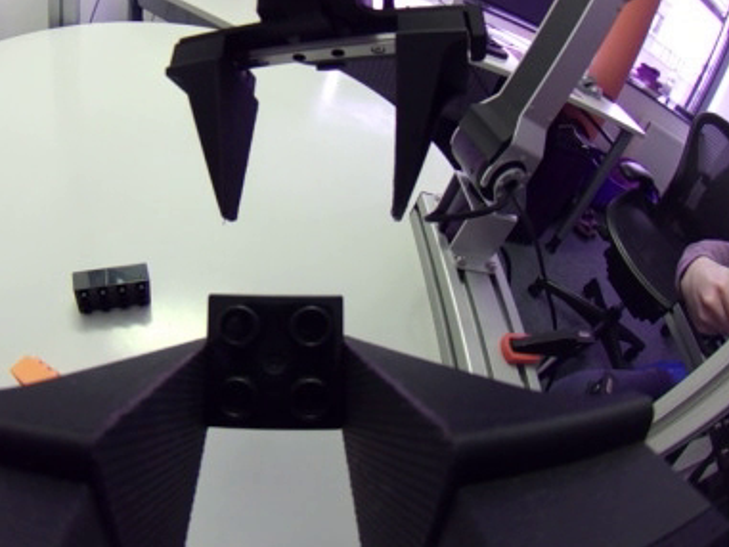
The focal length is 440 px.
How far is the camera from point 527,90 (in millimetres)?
353

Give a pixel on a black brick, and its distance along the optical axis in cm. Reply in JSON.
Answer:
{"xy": [113, 289], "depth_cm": 30.0}

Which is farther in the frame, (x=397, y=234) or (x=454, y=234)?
(x=397, y=234)

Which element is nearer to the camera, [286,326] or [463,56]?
[286,326]

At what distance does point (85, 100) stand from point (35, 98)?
3.21 inches

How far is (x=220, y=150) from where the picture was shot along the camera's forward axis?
0.181 m

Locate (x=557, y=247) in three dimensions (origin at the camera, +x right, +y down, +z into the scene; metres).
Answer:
(0.936, -0.101, 1.944)

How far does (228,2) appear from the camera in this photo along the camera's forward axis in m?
0.934

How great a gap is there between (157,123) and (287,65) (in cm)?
32.8

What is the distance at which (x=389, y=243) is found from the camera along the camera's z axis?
482 mm

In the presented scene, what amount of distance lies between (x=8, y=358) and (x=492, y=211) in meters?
0.426

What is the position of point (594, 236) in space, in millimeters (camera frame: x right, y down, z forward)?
(1277, -168, 2153)

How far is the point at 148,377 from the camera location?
0.065m

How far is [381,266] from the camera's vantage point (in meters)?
0.455

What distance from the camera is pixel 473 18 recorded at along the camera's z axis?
0.169 meters

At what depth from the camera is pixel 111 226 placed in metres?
0.365

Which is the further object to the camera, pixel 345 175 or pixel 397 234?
pixel 345 175

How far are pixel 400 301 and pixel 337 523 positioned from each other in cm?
22.3
